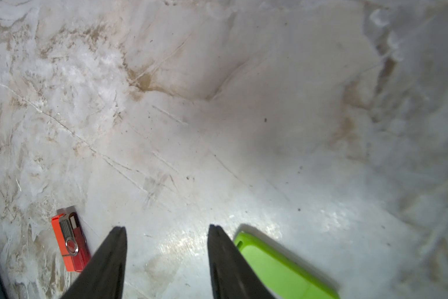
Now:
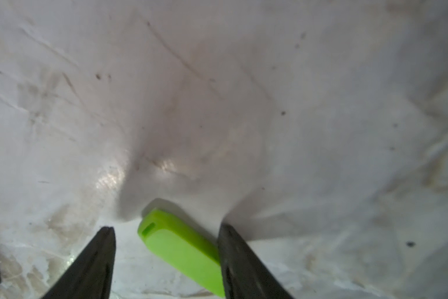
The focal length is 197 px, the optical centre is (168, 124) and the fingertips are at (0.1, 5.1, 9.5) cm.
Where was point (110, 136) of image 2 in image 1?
[191, 211]
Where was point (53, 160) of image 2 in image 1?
[156, 222]
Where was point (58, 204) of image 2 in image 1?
[154, 253]
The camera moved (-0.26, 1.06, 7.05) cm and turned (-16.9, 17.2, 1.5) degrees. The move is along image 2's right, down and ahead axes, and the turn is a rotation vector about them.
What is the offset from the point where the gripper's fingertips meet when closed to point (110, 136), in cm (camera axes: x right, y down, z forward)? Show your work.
Same point in image 1: (191, 211)
Lens distortion: small
Corrected for the turn = (191, 211) rotated by (16.9, -17.2, -1.5) degrees = (133, 148)
Disparity in x = 133 - 110 = 23 px
Pixels from centre = 133 - 168 = -35 px
Depth = (focal length × move right - pixels from centre × move ahead) / disparity = (197 × (-0.26) - (-35) × 7.05) / 23 = (-51.22 - (-246.75)) / 23 = 195.53 / 23 = 8.5 cm
Right of the camera = (x - centre x) × depth / focal length = (110 - 168) × 8.5 / 197 = -2.5 cm
Down from the camera = (y - centre y) × depth / focal length = (136 - 124) × 8.5 / 197 = 0.5 cm
From the fingertips = (right, down, depth) - fingertips = (-2.5, 0.5, 8.5) - (0.1, 5.1, 9.5) = (-2.6, -4.6, -1.0) cm
Between the fingers? no
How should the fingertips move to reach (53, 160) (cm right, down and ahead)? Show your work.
Same point in image 1: (156, 222)
Lens distortion: small
Corrected for the turn = (156, 222) rotated by (16.9, -17.2, -1.5) degrees = (99, 161)
Disparity in x = 99 - 53 = 46 px
Pixels from centre = 99 - 168 = -69 px
Depth = (focal length × move right - pixels from centre × move ahead) / disparity = (197 × (-0.26) - (-69) × 7.05) / 46 = (-51.22 - (-486.45)) / 46 = 435.23 / 46 = 9.5 cm
Right of the camera = (x - centre x) × depth / focal length = (53 - 168) × 9.5 / 197 = -5.5 cm
Down from the camera = (y - centre y) × depth / focal length = (160 - 124) × 9.5 / 197 = 1.7 cm
From the fingertips = (right, down, depth) - fingertips = (-5.5, 1.7, 9.5) - (0.1, 5.1, 9.5) = (-5.6, -3.4, 0.0) cm
Between the fingers? no
